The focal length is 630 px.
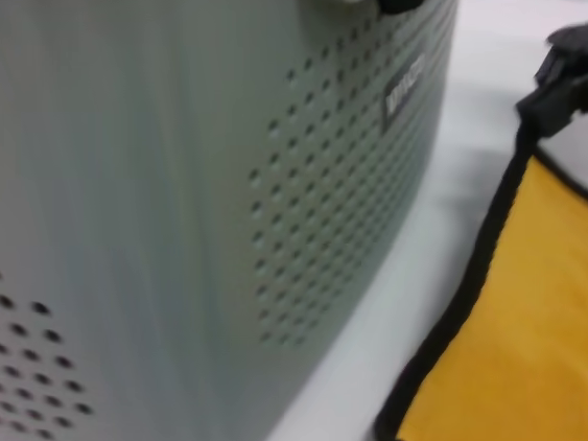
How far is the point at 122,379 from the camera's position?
17.4cm

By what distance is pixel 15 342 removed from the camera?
174 mm

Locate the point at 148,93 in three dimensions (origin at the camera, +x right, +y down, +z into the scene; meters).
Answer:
(-0.029, -0.026, 0.128)

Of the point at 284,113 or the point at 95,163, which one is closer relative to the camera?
the point at 95,163

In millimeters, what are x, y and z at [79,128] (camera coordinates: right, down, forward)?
(-42, -18, 126)

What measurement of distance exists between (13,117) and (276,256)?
0.10 metres

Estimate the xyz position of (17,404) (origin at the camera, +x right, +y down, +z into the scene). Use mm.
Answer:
(-87, 58, 199)

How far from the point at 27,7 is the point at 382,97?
6.13 inches

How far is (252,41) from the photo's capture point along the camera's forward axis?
5.95 inches

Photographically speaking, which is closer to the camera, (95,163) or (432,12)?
(95,163)

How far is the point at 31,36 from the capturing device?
0.370 feet

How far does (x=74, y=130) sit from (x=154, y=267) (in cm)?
4.2

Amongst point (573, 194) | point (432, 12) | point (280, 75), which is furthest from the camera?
point (573, 194)

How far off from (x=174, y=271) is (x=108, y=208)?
2.7 centimetres

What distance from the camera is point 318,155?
0.671 ft

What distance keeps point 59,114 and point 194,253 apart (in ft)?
0.17

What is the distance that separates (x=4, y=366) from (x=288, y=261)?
92mm

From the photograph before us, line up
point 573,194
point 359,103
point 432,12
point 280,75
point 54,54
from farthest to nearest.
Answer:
point 573,194 → point 432,12 → point 359,103 → point 280,75 → point 54,54

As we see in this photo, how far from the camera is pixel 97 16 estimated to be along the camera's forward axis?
0.376 feet

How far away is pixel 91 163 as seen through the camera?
0.430ft

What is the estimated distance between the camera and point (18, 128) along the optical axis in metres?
0.12

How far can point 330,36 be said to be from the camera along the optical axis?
7.35 inches

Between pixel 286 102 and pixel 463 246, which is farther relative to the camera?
pixel 463 246
